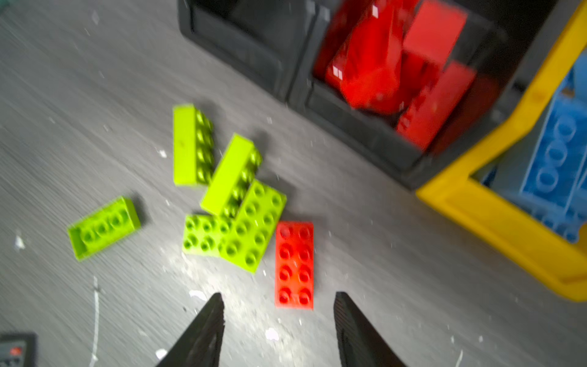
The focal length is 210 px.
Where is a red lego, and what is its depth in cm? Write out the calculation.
Location: (294, 254)
Edges: (275, 265), (313, 265)
Span in pixels = 313 - 275 = 38 px
True span ≈ 3.1 cm
Depth = focal length * true span / span in pixels = 210 * 3.1 / 38 = 17.1 cm
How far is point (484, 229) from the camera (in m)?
0.145
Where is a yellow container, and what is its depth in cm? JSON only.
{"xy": [524, 240], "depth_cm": 13.6}
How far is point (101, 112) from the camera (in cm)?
22.4
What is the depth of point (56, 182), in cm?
22.2
